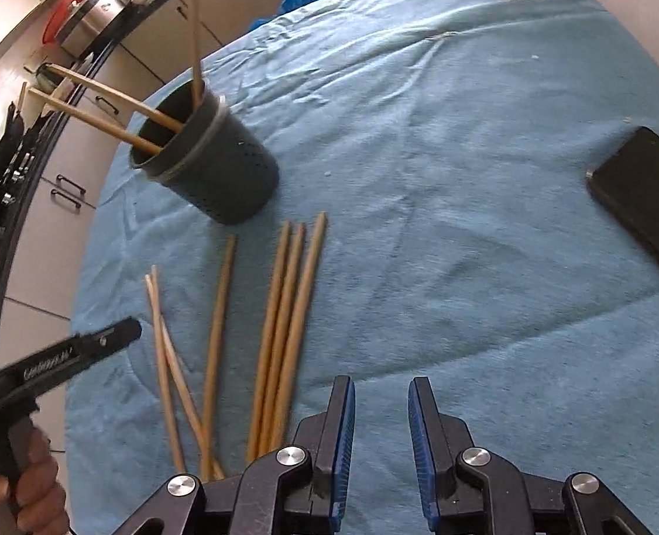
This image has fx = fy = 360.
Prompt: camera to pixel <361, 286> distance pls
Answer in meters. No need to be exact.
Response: Approximately 0.22 meters.

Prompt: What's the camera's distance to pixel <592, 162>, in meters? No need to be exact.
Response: Approximately 0.18 meters.

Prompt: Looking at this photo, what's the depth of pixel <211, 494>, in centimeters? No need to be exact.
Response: Approximately 7 centimeters.

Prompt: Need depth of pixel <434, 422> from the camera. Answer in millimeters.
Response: Approximately 88 millimeters.

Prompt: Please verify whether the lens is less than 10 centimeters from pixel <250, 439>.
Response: No.

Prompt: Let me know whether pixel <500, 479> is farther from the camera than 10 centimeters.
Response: No.

